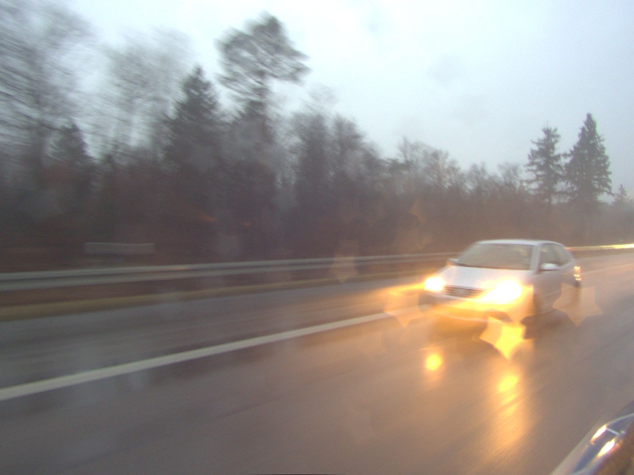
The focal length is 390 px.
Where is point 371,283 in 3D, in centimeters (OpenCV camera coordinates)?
(169, 138, 1254)

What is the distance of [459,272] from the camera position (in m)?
7.06

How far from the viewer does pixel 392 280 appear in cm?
1340

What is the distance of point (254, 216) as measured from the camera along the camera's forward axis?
2995 cm

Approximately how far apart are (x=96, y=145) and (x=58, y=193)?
7067 mm

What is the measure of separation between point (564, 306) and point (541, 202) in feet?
219

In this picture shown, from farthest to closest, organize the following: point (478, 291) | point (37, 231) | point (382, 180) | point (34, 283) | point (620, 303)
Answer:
point (382, 180)
point (37, 231)
point (620, 303)
point (34, 283)
point (478, 291)

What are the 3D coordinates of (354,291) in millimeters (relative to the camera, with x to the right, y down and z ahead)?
(992, 1405, 10629)

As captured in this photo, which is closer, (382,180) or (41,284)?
(41,284)

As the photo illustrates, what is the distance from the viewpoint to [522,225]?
243ft

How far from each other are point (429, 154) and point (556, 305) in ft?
226

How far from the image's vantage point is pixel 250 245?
29.5 meters

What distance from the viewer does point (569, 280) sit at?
7.44m

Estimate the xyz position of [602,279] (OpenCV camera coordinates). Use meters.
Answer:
(7.28, 1.03, 10.43)

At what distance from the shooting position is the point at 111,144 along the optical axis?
119 ft

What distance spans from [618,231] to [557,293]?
60.4m

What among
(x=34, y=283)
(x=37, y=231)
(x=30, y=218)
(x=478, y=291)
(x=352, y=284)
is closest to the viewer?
(x=478, y=291)

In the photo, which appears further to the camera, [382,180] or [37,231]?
[382,180]

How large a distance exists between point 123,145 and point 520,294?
36.7 metres

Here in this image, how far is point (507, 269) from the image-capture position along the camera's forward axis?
264 inches

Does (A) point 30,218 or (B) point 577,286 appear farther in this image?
(A) point 30,218

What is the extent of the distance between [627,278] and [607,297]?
2620 millimetres

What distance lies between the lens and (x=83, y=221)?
27.0 meters
